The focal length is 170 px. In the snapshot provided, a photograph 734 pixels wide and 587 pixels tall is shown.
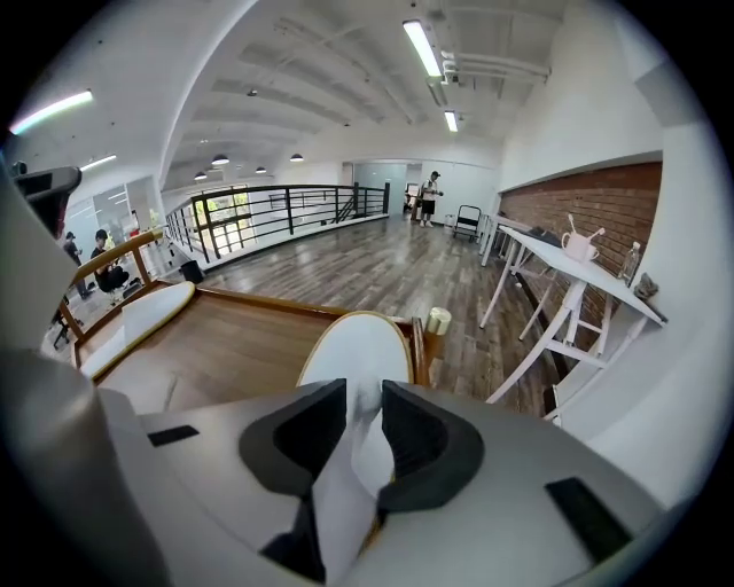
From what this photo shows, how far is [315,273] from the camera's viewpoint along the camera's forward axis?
73.53 inches

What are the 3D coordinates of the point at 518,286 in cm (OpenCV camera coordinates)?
(207.6, -15.3, 183.3)

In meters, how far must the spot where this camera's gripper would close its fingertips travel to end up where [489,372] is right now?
1.144

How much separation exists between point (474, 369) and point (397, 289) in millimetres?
970

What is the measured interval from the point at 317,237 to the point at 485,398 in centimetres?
337.2

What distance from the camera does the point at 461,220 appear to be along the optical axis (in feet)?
11.786

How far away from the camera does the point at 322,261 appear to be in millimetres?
2149

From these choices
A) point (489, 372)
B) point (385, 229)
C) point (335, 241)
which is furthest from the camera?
point (385, 229)

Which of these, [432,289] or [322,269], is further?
[322,269]

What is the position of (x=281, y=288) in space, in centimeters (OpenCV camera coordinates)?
(-79.0, -9.0, 158.7)

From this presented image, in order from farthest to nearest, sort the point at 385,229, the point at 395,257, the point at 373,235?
1. the point at 385,229
2. the point at 373,235
3. the point at 395,257

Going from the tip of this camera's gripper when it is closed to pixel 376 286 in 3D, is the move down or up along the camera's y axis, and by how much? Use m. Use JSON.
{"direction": "up", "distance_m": 0.165}

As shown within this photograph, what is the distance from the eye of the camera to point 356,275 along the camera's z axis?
1842mm

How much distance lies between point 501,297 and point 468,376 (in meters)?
1.251

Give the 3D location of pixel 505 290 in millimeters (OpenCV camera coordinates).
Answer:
(1692, -82, 1712)

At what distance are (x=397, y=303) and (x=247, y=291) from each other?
1431 millimetres

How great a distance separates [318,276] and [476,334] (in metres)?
1.556

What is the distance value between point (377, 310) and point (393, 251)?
153.2cm

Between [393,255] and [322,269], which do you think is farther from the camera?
[393,255]

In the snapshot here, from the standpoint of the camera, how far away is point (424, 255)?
254.0 cm

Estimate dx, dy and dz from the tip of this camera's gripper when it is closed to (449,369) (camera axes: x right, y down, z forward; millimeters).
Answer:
(504, 365, 788)

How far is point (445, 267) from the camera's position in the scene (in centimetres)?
216.8

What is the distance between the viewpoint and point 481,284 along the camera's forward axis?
180.0 centimetres

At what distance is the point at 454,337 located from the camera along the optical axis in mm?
1108

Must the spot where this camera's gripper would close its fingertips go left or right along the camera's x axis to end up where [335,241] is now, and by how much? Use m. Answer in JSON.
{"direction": "left", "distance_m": 0.485}

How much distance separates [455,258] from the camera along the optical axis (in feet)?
8.244
